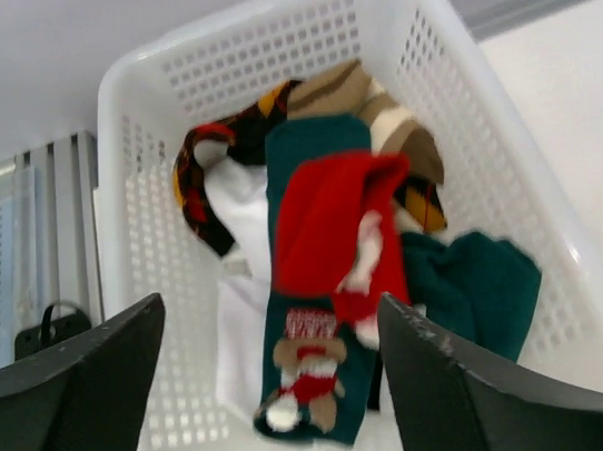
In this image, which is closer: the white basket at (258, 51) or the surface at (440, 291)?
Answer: The surface at (440, 291) is closest.
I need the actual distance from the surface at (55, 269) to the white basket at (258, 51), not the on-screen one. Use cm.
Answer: roughly 27.4 centimeters
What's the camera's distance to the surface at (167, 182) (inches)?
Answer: Somewhere near 14.1 inches.
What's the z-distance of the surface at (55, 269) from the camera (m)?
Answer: Its depth is about 0.400 meters.
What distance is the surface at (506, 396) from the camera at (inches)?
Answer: About 2.8 inches.
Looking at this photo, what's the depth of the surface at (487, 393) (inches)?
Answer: 3.0 inches from the camera.
